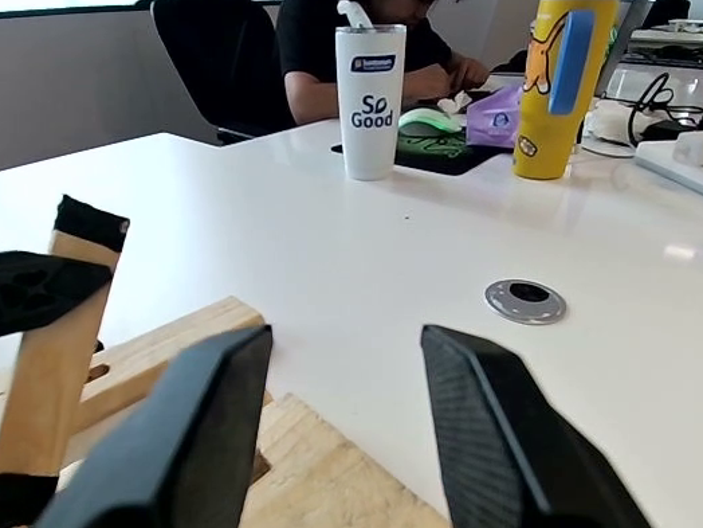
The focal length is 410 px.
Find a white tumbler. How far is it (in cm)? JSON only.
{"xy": [369, 53], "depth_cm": 47.1}
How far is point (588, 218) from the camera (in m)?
0.44
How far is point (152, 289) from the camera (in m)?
0.34
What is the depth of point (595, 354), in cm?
26.4
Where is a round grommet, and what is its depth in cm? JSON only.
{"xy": [523, 301], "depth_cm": 30.9}
